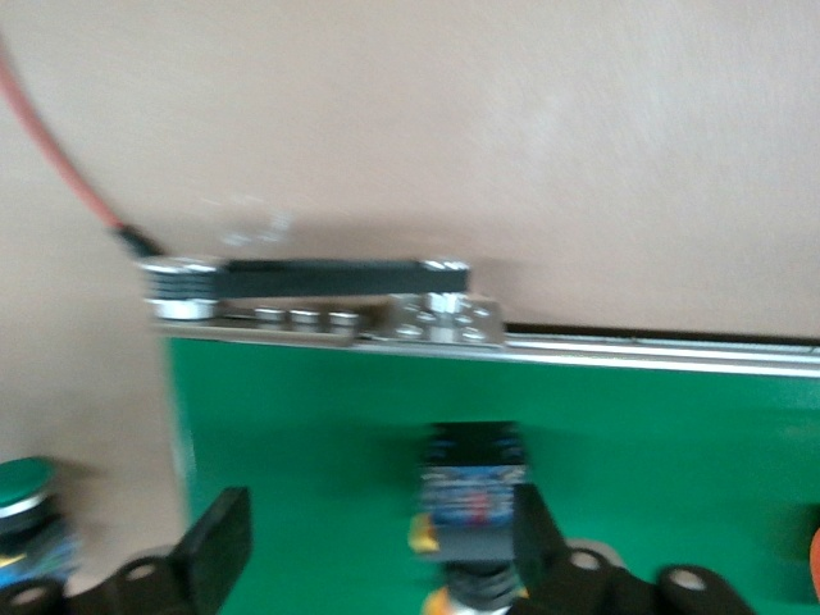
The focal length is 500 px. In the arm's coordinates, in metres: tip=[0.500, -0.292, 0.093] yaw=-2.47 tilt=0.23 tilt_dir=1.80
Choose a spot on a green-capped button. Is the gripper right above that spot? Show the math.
Green-capped button: pixel (23, 477)
Where the gripper would land: (395, 449)
Gap right in the picture ≈ -0.221 m
Gap up in the picture ≈ -0.058 m
Picture right, in the arm's axes = (cos(yaw), sin(yaw)) = (cos(-2.47), sin(-2.47)) = (-0.783, -0.622)
Picture up, in the arm's axes = (-sin(yaw), cos(yaw)) = (0.622, -0.783)
Move = gap right × picture right + gap up × picture up = -0.221 × (-0.783, -0.622) + (-0.058) × (0.622, -0.783) = (0.137, 0.183) m
Goal = tip + move = (0.500, -0.292) + (0.137, 0.183) = (0.637, -0.109) m
Distance to move = √(0.137² + 0.183²) = 0.229 m
Lined up (within 0.02 m)? 0.229 ≥ 0.02, so no
